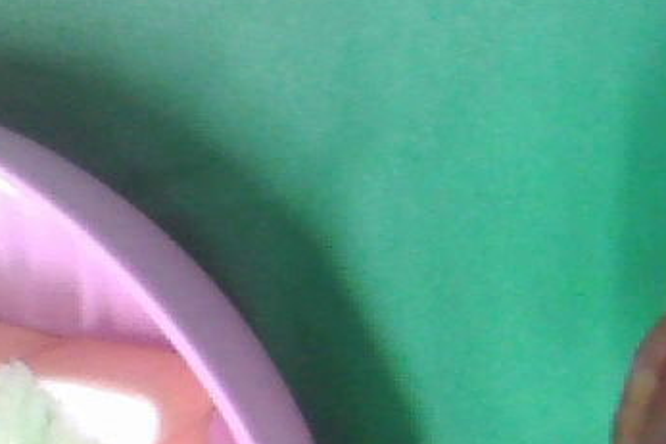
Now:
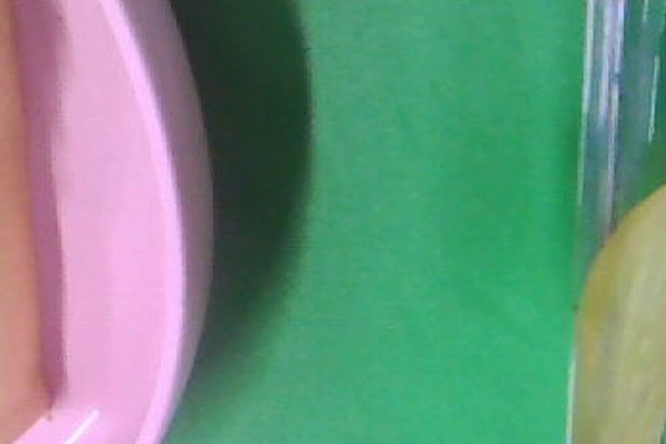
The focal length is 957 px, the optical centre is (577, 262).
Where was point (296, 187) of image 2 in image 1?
out of view
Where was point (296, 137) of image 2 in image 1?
out of view
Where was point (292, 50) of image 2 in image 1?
out of view
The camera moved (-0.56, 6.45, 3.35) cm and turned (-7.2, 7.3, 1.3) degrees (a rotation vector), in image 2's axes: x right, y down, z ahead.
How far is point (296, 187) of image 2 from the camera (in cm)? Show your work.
Match in image 1: out of view, so can't triangulate
Depth ≈ 18.4 cm
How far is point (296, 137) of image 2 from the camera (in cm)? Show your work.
Match in image 1: out of view, so can't triangulate
Depth ≈ 18.0 cm
